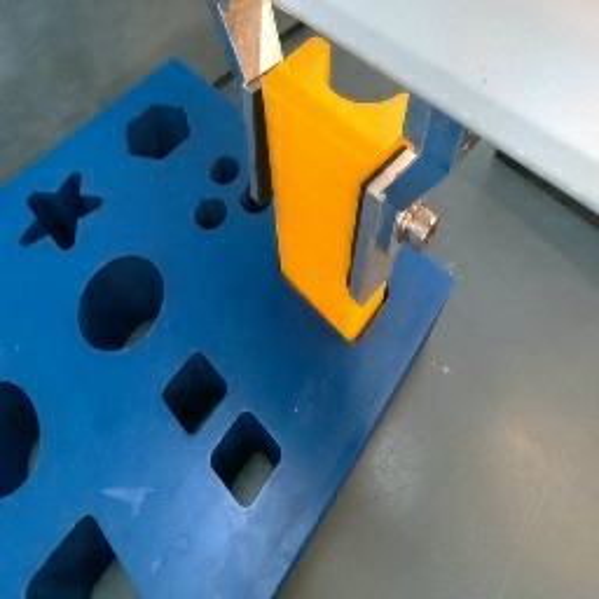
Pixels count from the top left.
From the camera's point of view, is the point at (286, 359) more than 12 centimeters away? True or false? true
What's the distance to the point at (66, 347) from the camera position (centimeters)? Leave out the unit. 17.2
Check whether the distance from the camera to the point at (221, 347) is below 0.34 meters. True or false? true
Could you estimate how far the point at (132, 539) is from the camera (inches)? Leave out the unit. 5.4
